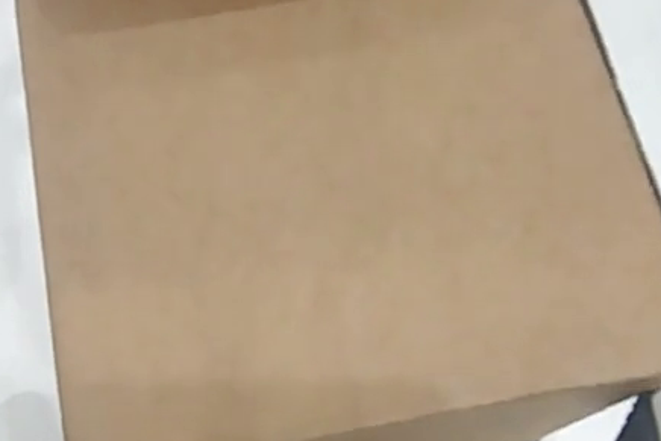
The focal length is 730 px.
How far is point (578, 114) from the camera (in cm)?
9.9
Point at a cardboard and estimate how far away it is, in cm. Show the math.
Position in the image: (347, 200)
Endpoints: (38, 209), (627, 116)
Size in the image = sqrt((627 - 38)^2 + (209 - 116)^2) = 596 px
Real size ≈ 8.2 cm
Depth = focal length * real size / size in the image = 730 * 8.2 / 596 = 10.0 cm
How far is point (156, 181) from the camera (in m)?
0.10
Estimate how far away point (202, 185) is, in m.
0.10
